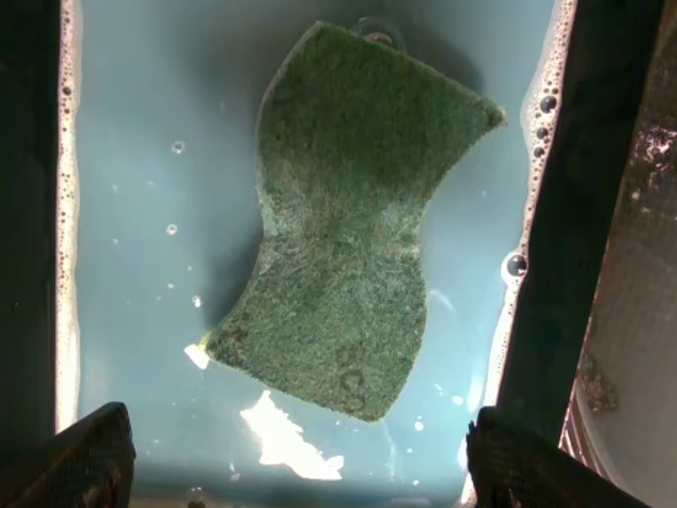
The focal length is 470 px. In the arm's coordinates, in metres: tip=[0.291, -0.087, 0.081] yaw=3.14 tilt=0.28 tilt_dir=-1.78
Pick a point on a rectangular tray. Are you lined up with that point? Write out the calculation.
Rectangular tray: at (155, 173)
Spot straight below the gripper: (288, 332)
Gap right in the picture ≈ -0.047 m
Gap up in the picture ≈ 0.051 m
Picture right, in the arm's axes = (cos(yaw), sin(yaw)) = (cos(3.14), sin(3.14)) = (-1.000, 0.002)
Picture up, in the arm's axes = (-sin(yaw), cos(yaw)) = (-0.002, -1.000)
Move = gap right × picture right + gap up × picture up = -0.047 × (-1.000, 0.002) + 0.051 × (-0.002, -1.000) = (0.047, -0.051) m
Goal = tip + move = (0.291, -0.087) + (0.047, -0.051) = (0.338, -0.138) m
Distance to move = √(0.047² + (-0.051)²) = 0.069 m
Lined up (within 0.02 m)? 0.069 ≥ 0.02, so no
